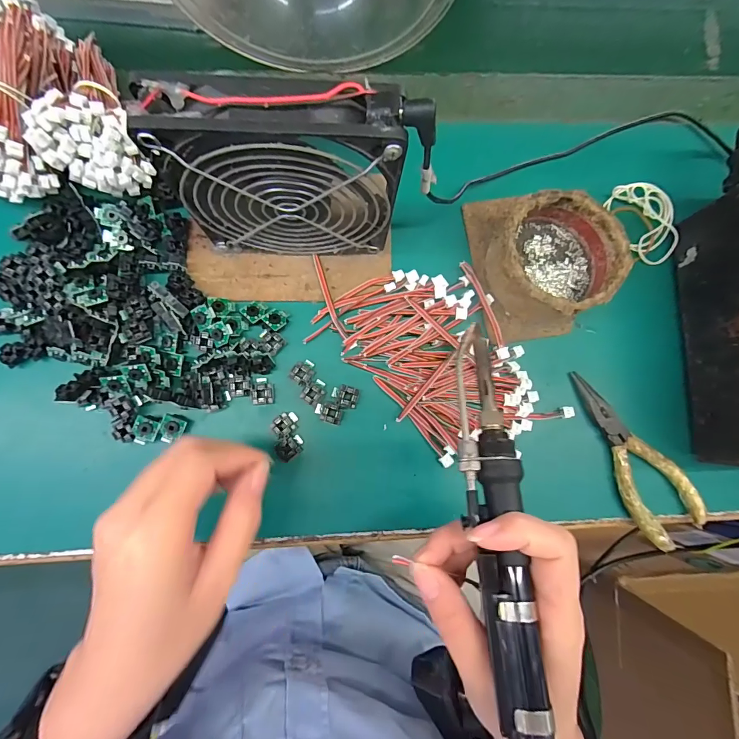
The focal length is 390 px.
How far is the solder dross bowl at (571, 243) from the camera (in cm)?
27.1
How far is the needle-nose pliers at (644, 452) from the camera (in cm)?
27.6
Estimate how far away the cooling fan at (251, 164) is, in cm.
22.0
